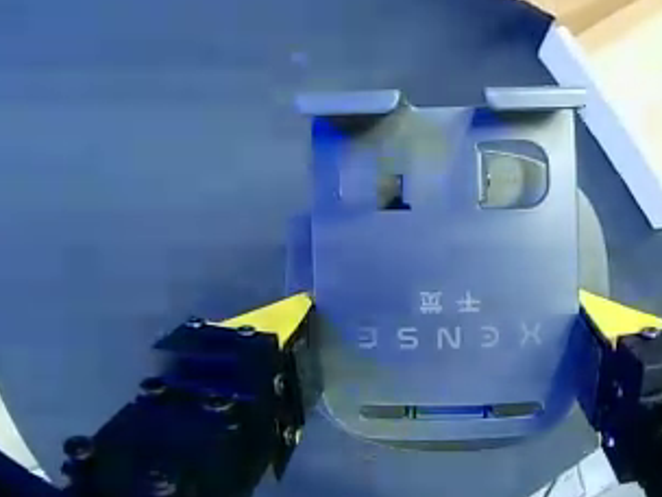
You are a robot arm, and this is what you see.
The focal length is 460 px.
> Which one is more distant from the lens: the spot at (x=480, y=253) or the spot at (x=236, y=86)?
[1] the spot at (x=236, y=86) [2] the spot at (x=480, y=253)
1
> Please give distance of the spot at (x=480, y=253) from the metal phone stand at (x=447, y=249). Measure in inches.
0.3 inches
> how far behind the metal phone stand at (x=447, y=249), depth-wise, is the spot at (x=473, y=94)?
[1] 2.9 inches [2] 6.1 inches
2
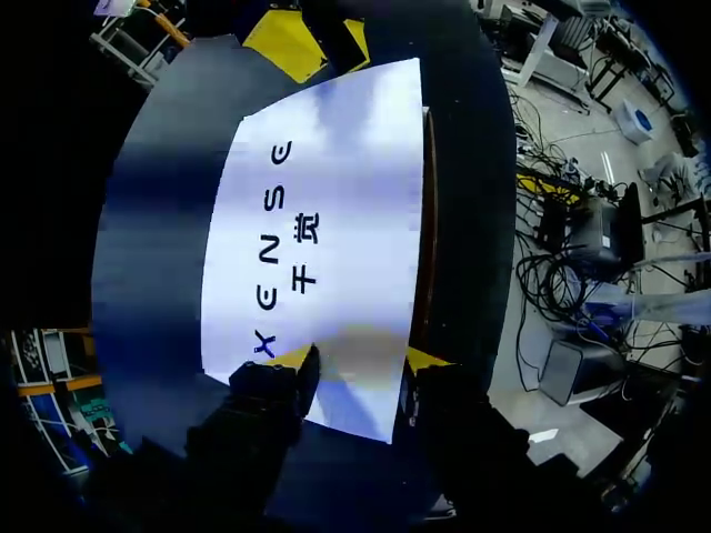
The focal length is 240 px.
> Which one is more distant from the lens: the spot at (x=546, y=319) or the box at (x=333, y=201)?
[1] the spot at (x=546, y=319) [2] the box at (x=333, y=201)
1
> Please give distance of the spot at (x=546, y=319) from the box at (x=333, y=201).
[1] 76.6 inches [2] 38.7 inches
2
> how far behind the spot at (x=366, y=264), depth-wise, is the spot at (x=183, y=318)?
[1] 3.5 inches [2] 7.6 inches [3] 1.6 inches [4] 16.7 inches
1
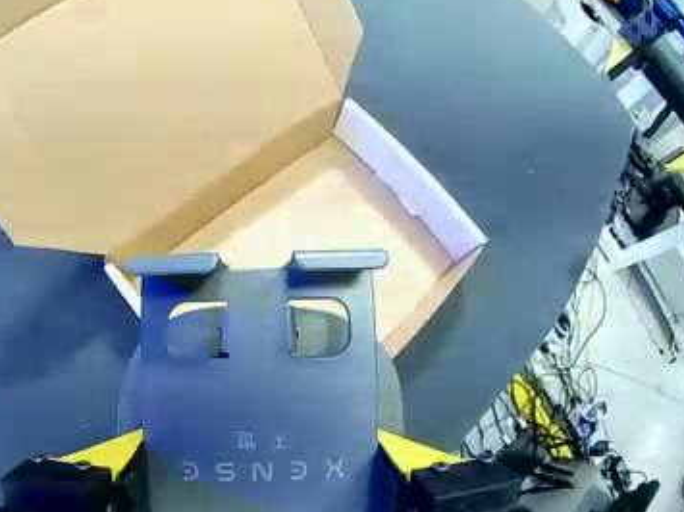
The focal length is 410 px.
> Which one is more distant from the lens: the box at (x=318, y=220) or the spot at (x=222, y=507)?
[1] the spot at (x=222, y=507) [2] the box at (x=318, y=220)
2
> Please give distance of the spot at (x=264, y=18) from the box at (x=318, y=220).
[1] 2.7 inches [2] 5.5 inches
2
